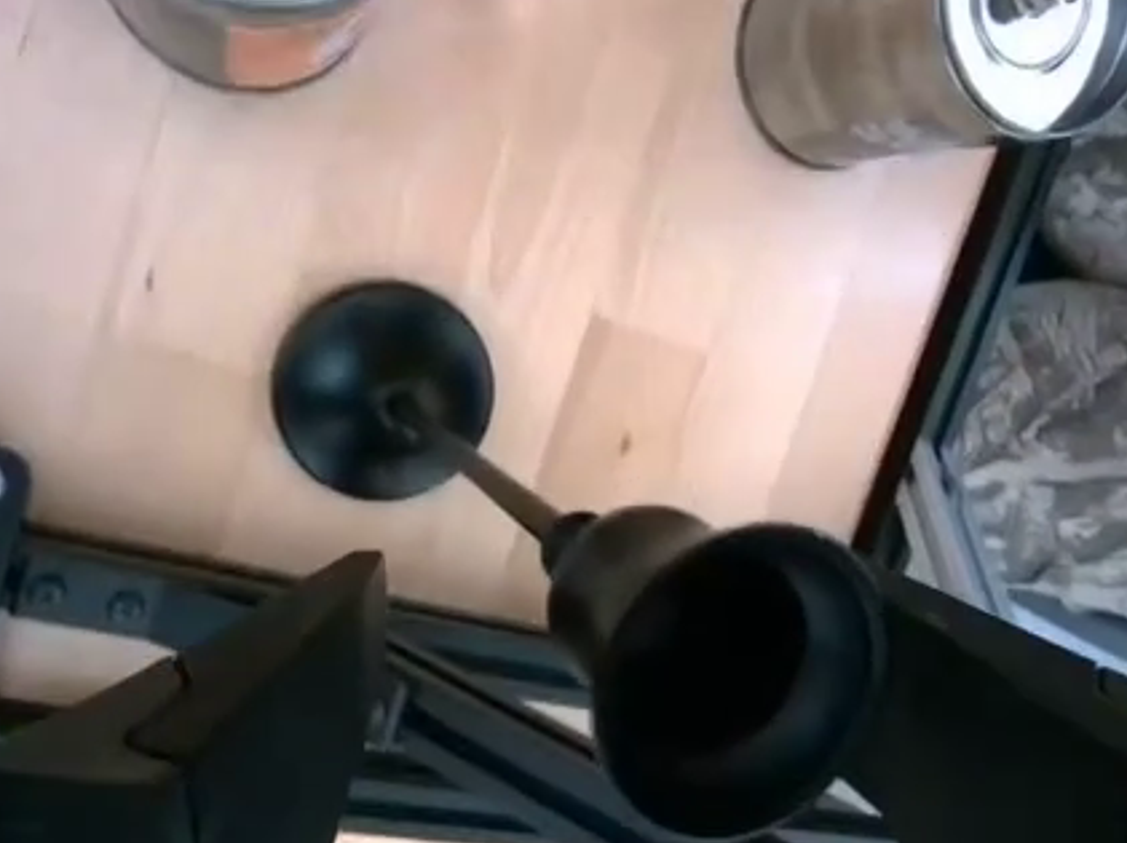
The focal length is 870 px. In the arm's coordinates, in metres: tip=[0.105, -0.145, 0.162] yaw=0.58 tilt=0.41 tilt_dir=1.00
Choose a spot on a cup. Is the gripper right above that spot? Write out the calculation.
Cup: pixel (729, 673)
Spot straight below the gripper: (601, 591)
Error right in the image: about 0.003 m
Error up in the image: about -0.001 m
Image right, in the arm's axes = (cos(yaw), sin(yaw)) = (cos(0.58), sin(0.58)) = (0.836, 0.548)
Image up, in the arm's axes = (-sin(yaw), cos(yaw)) = (-0.548, 0.836)
Move = error right * image right + error up * image up = 0.003 * (0.836, 0.548) + (-0.001) * (-0.548, 0.836) = (0.003, 0.001) m
Target = tip + move = (0.105, -0.145) + (0.003, 0.001) = (0.108, -0.144) m
Distance to move = sqrt(0.003^2 + 0.001^2) = 0.003 m
Lined up (within 0.02 m)? 0.003 < 0.02, so yes
